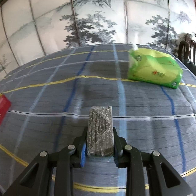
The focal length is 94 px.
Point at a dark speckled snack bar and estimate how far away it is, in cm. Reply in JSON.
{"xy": [100, 130], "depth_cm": 9.3}
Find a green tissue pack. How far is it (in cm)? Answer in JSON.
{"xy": [154, 69], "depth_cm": 16.4}
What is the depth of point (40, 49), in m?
0.834
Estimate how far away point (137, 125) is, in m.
0.136
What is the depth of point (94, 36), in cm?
76.2
